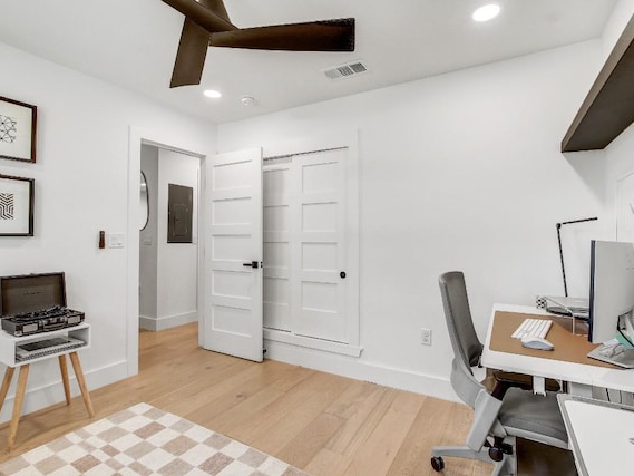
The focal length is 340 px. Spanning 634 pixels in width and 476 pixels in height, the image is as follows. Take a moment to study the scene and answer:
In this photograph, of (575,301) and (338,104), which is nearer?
(575,301)

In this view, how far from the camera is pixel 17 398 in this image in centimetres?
205

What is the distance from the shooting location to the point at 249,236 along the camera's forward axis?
11.2 ft

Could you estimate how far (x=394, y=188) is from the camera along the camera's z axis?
2.82 metres

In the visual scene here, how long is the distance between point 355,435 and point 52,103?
315 centimetres

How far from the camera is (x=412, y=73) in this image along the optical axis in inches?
103

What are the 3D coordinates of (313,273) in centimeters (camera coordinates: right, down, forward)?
(-3, 34, 321)

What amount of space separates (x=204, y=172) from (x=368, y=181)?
1901mm

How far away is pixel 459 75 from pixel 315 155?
1346 millimetres

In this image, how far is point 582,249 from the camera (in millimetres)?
2196

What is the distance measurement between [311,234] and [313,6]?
72.0 inches

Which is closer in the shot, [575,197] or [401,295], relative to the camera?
[575,197]

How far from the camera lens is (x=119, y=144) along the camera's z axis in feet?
9.64

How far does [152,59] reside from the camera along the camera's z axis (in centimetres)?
248

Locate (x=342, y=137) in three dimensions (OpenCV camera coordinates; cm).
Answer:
(23, -89, 302)

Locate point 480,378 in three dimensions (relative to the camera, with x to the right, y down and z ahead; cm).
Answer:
(107, 91, 219)

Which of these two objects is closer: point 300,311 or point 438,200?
point 438,200

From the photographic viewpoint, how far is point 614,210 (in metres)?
2.02

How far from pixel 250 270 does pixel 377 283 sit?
4.23 feet

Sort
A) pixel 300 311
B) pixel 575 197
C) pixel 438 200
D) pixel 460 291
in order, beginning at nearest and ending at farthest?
1. pixel 460 291
2. pixel 575 197
3. pixel 438 200
4. pixel 300 311

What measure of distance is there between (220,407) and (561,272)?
100 inches

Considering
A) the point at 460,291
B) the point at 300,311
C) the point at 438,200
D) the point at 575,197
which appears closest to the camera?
the point at 460,291

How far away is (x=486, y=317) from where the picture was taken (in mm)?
2465
